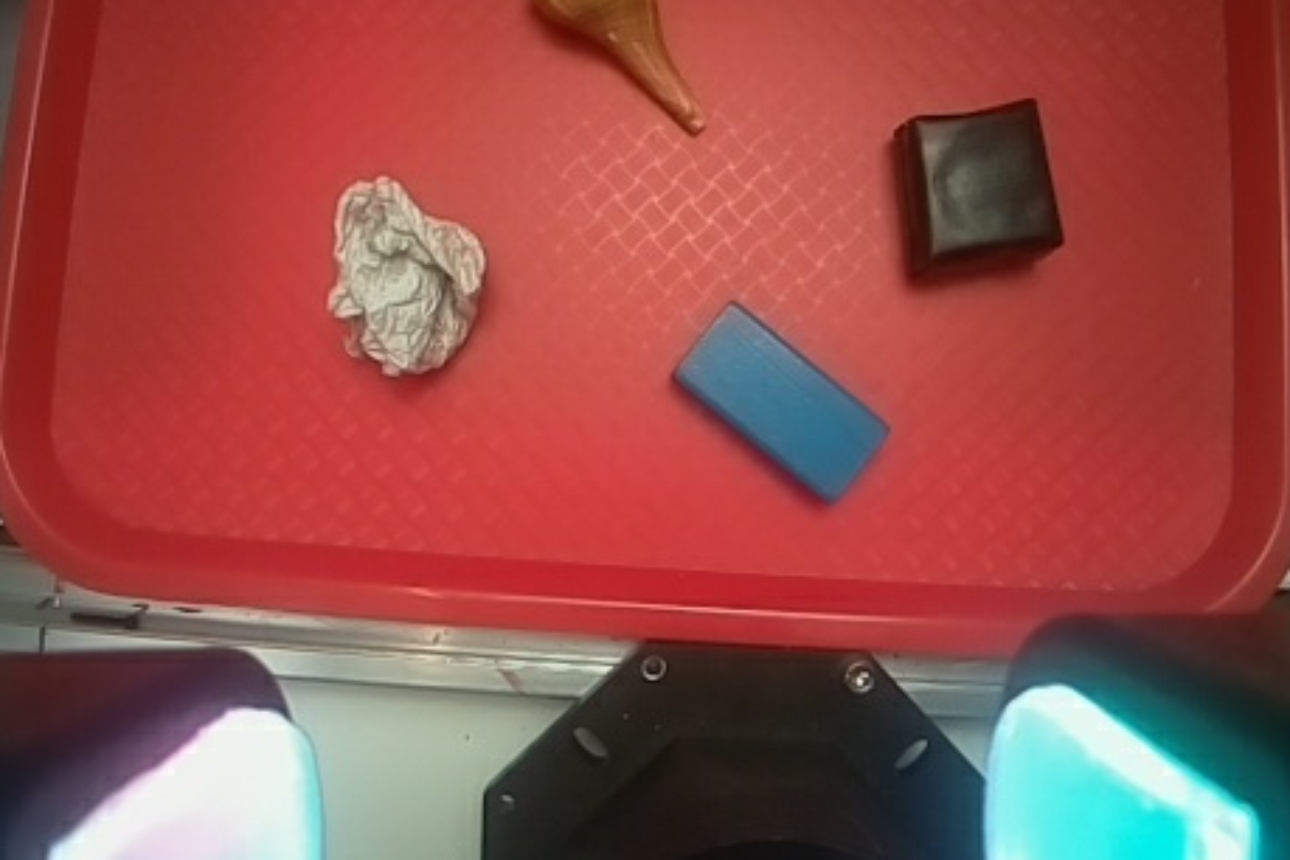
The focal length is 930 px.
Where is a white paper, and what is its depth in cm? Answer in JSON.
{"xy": [408, 274], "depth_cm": 25.8}
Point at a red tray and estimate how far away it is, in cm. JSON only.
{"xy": [108, 493], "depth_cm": 29.4}
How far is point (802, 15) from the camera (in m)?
0.300
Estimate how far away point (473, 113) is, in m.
0.301
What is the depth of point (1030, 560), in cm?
28.3
